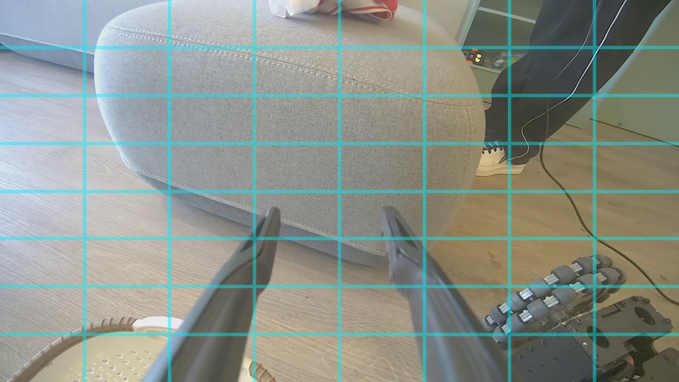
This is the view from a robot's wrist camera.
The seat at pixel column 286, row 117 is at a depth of 30 centimeters.
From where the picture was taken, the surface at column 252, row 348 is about 35 centimeters away.
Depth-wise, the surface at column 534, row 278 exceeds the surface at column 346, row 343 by 17 centimeters.
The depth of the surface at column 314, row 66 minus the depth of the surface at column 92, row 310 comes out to -7 centimeters.
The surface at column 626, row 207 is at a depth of 84 centimeters.
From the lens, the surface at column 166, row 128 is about 35 centimeters away.
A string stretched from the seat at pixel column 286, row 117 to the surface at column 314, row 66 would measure 6 centimeters.
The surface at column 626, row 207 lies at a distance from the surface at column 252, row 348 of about 122 centimeters.
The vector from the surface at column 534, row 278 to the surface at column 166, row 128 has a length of 75 centimeters.
